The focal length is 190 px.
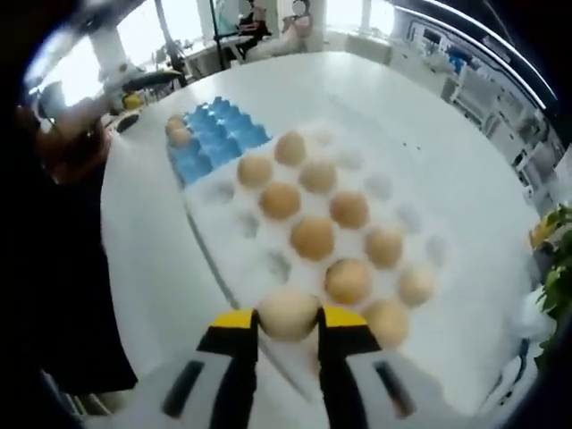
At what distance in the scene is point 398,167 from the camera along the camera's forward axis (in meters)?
0.259

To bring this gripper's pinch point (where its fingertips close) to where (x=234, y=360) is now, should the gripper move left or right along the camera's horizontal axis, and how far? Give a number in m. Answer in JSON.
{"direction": "left", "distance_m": 0.033}

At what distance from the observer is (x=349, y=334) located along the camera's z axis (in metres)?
0.076

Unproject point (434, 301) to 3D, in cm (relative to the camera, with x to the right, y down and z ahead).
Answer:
(16.5, 9.3, 14.9)

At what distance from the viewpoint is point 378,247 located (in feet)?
0.519

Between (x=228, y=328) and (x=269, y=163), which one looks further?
(x=269, y=163)

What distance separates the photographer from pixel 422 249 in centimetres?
16.8

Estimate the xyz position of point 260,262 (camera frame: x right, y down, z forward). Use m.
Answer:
(-0.026, 0.040, 0.172)

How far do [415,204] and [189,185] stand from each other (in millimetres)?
290

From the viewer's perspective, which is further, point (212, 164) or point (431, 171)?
point (431, 171)

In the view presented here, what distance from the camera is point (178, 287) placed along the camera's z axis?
181 mm

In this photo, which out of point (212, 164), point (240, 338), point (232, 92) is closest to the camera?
point (240, 338)

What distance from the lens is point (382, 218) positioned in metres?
0.184

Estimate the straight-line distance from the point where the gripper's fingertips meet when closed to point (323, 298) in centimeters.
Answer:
3.4

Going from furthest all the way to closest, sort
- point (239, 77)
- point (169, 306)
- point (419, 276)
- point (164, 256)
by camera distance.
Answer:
point (239, 77) > point (164, 256) > point (169, 306) > point (419, 276)

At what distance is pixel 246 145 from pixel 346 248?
0.651ft

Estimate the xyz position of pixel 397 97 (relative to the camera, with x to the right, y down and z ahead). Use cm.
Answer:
(32.2, -36.1, 40.0)

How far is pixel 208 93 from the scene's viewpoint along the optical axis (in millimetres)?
419

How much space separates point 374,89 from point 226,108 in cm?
41.9

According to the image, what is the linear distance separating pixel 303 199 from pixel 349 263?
0.265ft

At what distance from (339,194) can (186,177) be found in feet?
0.657

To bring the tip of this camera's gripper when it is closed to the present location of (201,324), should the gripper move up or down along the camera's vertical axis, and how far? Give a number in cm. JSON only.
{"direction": "down", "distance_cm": 5.7}

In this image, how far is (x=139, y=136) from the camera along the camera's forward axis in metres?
0.353

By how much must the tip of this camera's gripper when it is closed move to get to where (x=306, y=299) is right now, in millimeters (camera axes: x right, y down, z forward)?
(-1, -9, -27)

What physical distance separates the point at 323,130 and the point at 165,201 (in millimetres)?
259

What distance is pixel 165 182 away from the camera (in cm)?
25.5
